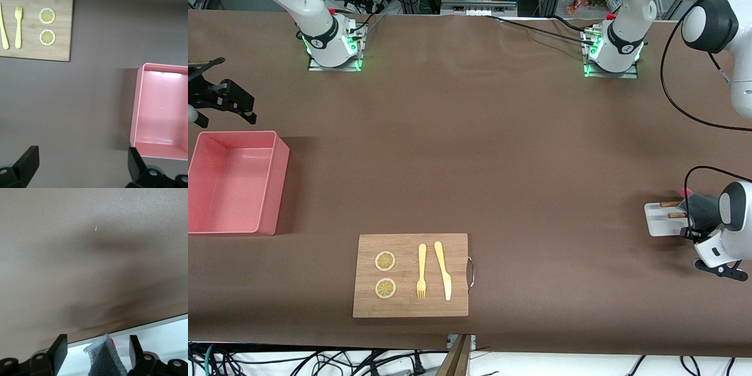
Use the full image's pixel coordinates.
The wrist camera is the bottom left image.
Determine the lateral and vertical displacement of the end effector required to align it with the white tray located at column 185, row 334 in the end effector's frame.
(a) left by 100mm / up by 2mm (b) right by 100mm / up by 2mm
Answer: b
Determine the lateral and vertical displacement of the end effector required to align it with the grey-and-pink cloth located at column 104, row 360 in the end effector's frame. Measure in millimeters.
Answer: right by 7mm / down by 10mm
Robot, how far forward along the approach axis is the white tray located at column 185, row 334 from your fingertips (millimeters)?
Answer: 12mm
